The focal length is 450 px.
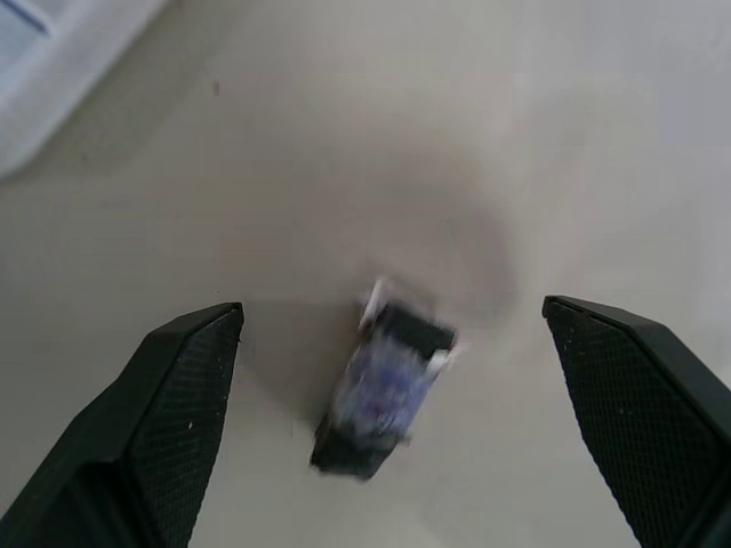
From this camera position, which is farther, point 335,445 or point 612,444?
point 335,445

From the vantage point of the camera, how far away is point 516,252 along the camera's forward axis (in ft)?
0.37

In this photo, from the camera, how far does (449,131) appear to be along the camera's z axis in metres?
0.11

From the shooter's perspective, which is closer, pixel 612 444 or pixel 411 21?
pixel 612 444

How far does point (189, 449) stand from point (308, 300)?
0.136ft

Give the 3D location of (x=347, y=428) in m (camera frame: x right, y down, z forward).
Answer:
(-0.003, 0.035, 0.100)

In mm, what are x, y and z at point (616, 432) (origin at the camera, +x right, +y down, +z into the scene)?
(44, 27, 76)

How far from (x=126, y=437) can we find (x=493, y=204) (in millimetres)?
91

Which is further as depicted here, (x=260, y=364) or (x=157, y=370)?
(x=260, y=364)

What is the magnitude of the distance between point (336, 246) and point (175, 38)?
0.05 meters

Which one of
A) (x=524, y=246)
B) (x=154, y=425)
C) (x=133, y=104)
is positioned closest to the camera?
(x=154, y=425)

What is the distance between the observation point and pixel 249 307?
0.335 feet

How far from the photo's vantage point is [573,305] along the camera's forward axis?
0.09 meters

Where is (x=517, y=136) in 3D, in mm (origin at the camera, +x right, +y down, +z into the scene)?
(39, -34, 111)

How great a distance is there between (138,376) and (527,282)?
0.09 metres

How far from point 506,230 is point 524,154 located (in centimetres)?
1.9

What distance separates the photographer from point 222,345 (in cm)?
8.9

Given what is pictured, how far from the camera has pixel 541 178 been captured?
4.43 inches

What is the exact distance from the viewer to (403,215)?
106mm

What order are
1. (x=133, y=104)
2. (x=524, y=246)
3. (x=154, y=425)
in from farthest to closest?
1. (x=524, y=246)
2. (x=133, y=104)
3. (x=154, y=425)

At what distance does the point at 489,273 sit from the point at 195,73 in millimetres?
79

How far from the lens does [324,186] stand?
10.2 centimetres

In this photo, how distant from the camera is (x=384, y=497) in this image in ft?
0.35
